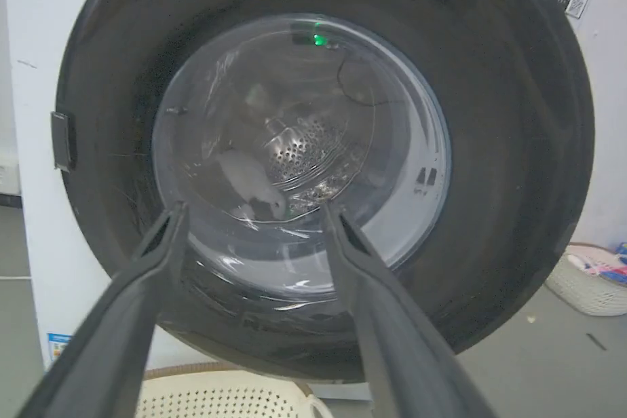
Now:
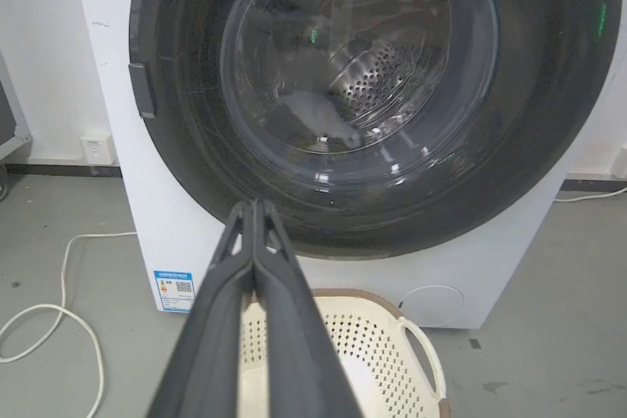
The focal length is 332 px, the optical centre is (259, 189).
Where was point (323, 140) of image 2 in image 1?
[250, 204]
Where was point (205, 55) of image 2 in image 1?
[139, 116]
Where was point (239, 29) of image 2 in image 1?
[177, 96]
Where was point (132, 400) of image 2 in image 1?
out of view
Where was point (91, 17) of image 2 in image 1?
[15, 57]
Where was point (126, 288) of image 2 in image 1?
[10, 346]
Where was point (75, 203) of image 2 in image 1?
out of view
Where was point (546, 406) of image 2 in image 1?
out of view
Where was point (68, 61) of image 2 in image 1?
out of view
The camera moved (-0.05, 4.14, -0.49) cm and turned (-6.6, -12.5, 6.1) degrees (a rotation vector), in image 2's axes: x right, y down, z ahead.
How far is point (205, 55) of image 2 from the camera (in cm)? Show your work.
Same point in image 1: (139, 116)
Lens distortion: small
Without the rotation = (139, 116) rotated by (6.6, 12.5, -6.1) degrees = (205, 89)
Shift in y = 89 - 55 = 34 px
Pixels from centre = 89 - 189 = -100 px
Depth = (focal length * move down - pixels from centre * move ahead) / shift = (332 * 4.14 - (-100) * (-0.49)) / 34 = (1374.48 - 49) / 34 = 1325.48 / 34 = 39.0 cm
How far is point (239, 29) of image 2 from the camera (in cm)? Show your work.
Same point in image 1: (177, 96)
Lens distortion: small
Without the rotation = (177, 96) rotated by (6.6, 12.5, -6.1) degrees = (238, 63)
Shift in y = 63 - 29 = 34 px
Pixels from centre = 63 - 189 = -126 px
Depth = (focal length * move down - pixels from centre * move ahead) / shift = (332 * 4.14 - (-126) * (-0.49)) / 34 = (1374.48 - 61.74) / 34 = 1312.74 / 34 = 38.6 cm
